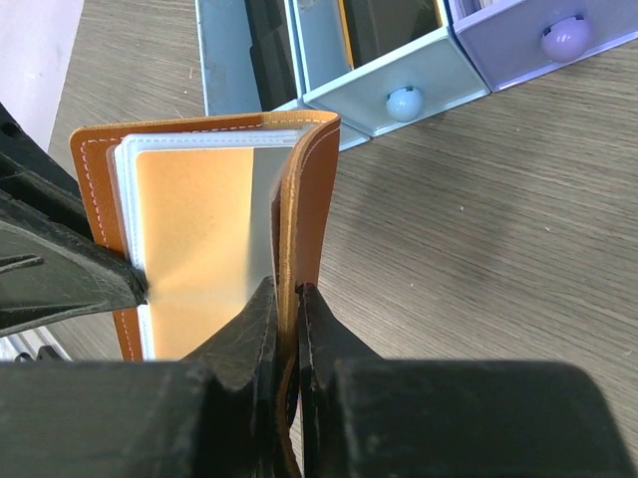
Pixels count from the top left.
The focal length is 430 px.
Prompt: Is the point at (165,199) less than 6 centimeters out from the lens?
A: No
B: Yes
Response: A

Prompt: What's the distance from my viewpoint to the point at (160,332)?
A: 6.4 centimeters
B: 9.8 centimeters
C: 4.2 centimeters
D: 14.8 centimeters
Response: D

Prompt: What's the camera depth reading for the point at (422,318)?
A: 6.2 centimeters
B: 12.6 centimeters
C: 25.7 centimeters
D: 52.3 centimeters
Response: C

Prompt: How far is the point at (445,144) away from the point at (160,332)?
A: 38.4 centimeters
B: 18.8 centimeters
Response: B

